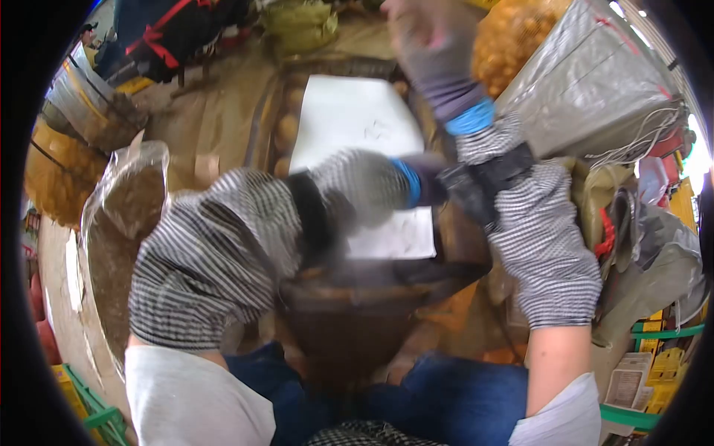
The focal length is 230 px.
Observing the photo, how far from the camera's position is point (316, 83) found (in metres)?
0.481

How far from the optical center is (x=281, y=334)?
0.493m

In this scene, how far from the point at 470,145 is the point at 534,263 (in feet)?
0.430

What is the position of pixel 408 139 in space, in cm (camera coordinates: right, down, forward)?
(8.8, -19.2, 49.9)

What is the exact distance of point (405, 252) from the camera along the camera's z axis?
0.412 m

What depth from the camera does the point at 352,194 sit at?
0.179 metres

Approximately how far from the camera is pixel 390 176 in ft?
0.627

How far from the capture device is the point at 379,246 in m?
0.415

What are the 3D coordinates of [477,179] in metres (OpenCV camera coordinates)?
(0.103, -0.041, 0.199)

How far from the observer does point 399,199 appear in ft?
0.643

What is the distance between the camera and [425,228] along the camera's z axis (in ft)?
1.420

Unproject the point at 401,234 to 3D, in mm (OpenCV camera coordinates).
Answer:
(58, 22, 427)

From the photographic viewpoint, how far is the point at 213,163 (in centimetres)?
38.3
